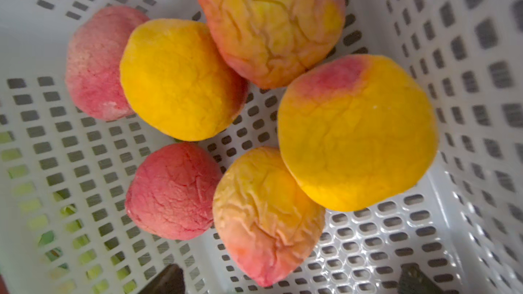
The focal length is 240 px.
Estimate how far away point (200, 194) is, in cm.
15.9
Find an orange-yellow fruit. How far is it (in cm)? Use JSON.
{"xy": [358, 125], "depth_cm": 8.7}
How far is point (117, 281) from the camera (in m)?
0.170
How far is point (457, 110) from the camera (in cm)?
9.0
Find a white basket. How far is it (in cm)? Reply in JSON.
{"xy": [513, 9], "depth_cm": 5.1}
